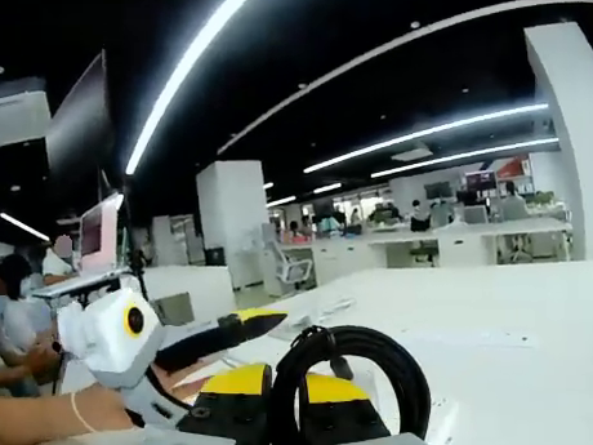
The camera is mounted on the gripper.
[request] Work out how far point x=491, y=409 is from point x=209, y=63. I need it in m. Return JSON.
[reply] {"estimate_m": 3.2}
[request] Does point x=88, y=222 fall at a range of less than 2 m from the camera? Return JSON.
[reply] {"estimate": true}
[request] What's the depth of point x=209, y=63 in this frame (m)? Return JSON.
[reply] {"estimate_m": 2.4}
